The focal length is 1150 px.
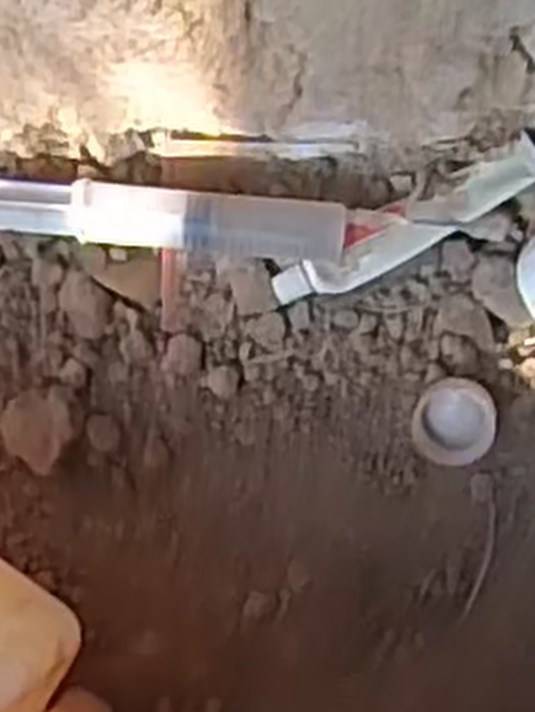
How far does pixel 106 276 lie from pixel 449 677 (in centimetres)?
20.9

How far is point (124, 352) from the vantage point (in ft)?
1.48

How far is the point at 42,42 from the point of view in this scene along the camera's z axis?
0.35 m

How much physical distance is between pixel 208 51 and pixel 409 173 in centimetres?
11.5

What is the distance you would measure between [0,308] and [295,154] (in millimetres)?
128

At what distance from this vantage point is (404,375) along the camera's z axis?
0.44m

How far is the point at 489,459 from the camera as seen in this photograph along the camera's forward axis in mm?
439

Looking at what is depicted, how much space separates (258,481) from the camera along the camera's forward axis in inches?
17.92

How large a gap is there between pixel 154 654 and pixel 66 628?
46 mm

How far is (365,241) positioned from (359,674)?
171mm

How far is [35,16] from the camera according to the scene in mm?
324

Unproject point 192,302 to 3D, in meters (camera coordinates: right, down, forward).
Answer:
(-0.029, -0.019, 0.450)

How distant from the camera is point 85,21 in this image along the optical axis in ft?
1.09

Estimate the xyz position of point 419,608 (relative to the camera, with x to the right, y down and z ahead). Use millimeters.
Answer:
(61, 102, 454)

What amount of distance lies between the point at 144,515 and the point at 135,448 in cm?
2.7

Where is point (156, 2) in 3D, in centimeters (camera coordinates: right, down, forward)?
(-3.0, -9.3, 32.7)

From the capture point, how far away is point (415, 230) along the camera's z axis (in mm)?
435

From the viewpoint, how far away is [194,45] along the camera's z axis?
355mm
